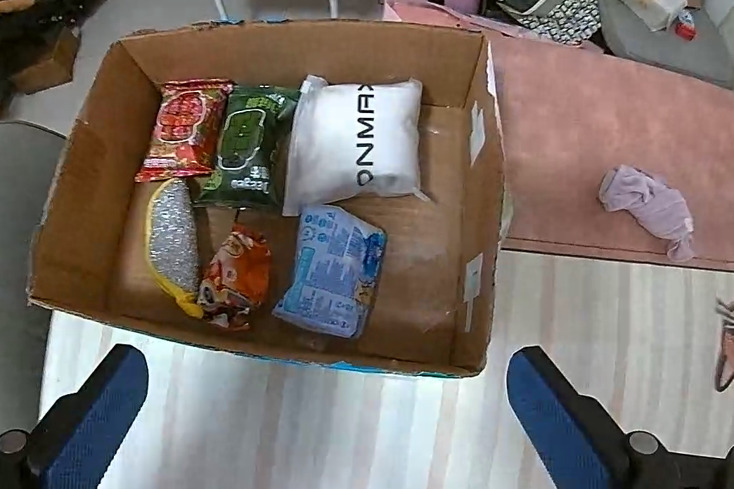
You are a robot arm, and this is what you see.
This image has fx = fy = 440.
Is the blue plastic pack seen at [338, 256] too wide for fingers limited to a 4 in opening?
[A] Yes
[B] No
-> B
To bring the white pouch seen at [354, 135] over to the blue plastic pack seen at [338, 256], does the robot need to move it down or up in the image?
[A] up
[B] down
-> B
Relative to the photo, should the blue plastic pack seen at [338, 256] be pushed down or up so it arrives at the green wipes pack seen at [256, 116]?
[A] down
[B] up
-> B
